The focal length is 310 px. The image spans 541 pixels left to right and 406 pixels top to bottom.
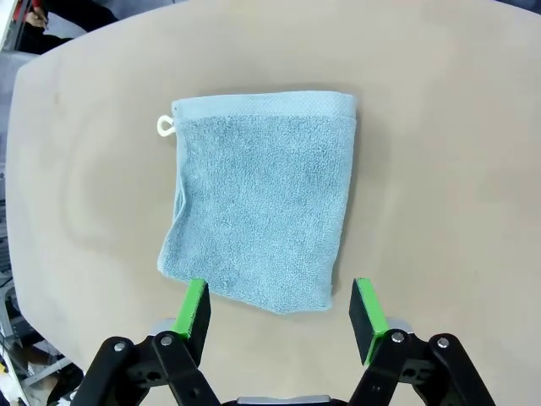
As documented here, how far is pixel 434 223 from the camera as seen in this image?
8.87 inches

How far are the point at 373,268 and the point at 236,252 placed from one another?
0.128 m

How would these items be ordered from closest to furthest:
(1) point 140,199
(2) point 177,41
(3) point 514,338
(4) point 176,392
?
(4) point 176,392 < (3) point 514,338 < (2) point 177,41 < (1) point 140,199

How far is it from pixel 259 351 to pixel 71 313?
36.9cm

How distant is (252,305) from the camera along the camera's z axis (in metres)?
0.294

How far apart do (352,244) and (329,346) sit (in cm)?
10.3

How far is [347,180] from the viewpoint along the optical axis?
241 millimetres

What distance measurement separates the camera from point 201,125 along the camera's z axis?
281 mm

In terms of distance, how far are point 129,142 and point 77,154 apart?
0.398 feet

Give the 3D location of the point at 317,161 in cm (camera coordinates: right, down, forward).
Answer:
(3.8, -4.0, 25.3)

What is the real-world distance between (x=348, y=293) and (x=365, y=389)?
188mm

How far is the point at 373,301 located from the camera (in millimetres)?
117

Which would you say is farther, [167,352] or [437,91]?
[437,91]

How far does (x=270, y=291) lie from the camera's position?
27.9 cm

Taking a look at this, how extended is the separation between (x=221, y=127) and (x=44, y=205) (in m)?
0.390

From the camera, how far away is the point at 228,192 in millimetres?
288

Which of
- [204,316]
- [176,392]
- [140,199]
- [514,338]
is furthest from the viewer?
[140,199]

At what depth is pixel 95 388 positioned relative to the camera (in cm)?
7.1

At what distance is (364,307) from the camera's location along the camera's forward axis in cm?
11.5

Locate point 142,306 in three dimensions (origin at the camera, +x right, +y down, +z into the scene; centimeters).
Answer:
(-16.7, 12.5, 35.6)

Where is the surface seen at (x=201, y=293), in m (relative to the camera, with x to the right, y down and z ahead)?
(-0.030, 0.036, 0.126)

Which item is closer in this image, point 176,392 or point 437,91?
point 176,392

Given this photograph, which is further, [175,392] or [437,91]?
[437,91]
